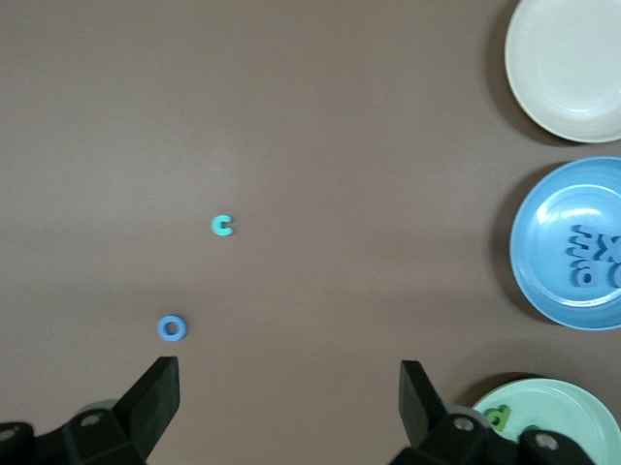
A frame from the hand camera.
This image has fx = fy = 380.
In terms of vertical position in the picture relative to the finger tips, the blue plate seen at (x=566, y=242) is further up.
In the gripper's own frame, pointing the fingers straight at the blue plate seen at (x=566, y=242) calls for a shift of 31 cm to the right and 3 cm up.
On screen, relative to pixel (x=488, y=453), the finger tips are higher.
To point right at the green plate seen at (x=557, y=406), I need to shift 31 cm to the right and 17 cm down.
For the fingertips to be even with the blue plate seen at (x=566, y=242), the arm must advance 28 cm.
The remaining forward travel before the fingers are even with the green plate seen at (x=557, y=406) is 28 cm.
